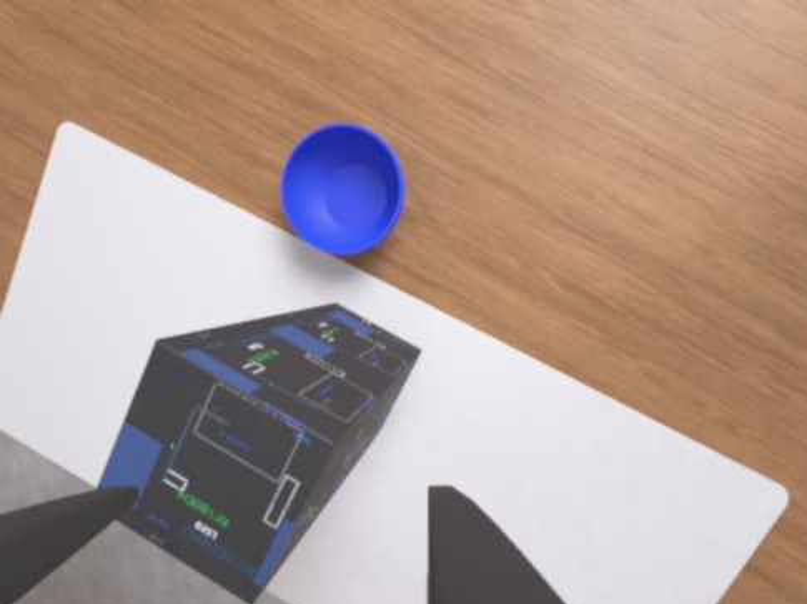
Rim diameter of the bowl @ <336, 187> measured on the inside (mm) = 91 mm
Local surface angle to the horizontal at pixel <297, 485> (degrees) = 0°
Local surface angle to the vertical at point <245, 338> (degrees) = 0°
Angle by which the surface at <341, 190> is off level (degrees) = 0°
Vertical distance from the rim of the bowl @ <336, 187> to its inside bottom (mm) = 35 mm
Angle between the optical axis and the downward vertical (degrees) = 13°
